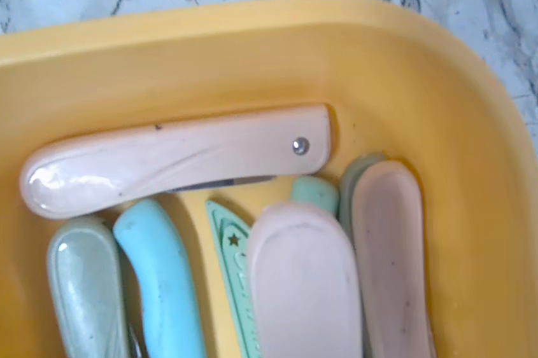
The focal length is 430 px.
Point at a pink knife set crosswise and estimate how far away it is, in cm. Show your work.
Pixel: (178, 158)
Endpoints: (19, 188), (333, 130)
Apparent size = sqrt((333 - 19)^2 + (188 - 130)^2) = 319 px
Actual size: about 10.0 cm
Distance = focal length * actual size / apparent size = 430 * 10.0 / 319 = 13.5 cm
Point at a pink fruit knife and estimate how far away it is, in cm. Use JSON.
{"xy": [307, 327], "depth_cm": 8.4}
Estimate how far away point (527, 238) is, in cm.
11.1
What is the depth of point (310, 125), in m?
0.143
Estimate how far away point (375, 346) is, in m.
0.141
